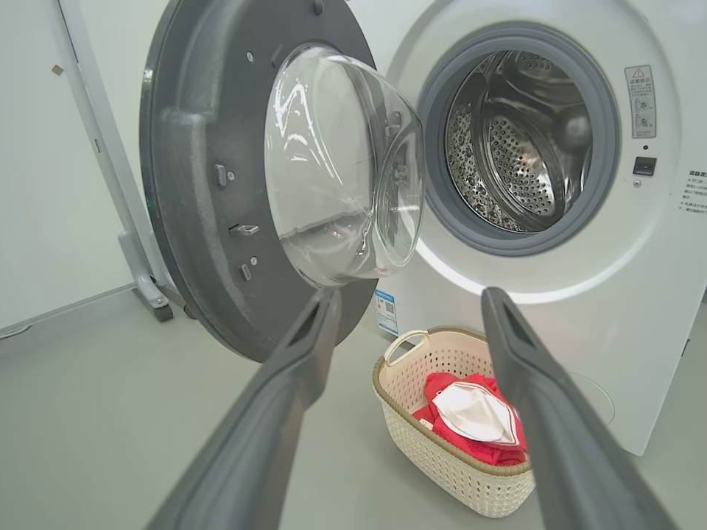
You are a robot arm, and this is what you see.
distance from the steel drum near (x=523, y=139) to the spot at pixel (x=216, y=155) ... 72.0 centimeters
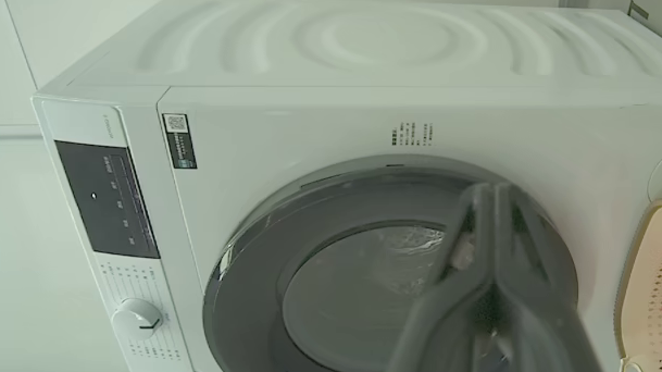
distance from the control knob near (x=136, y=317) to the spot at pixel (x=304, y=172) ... 27.2 centimeters
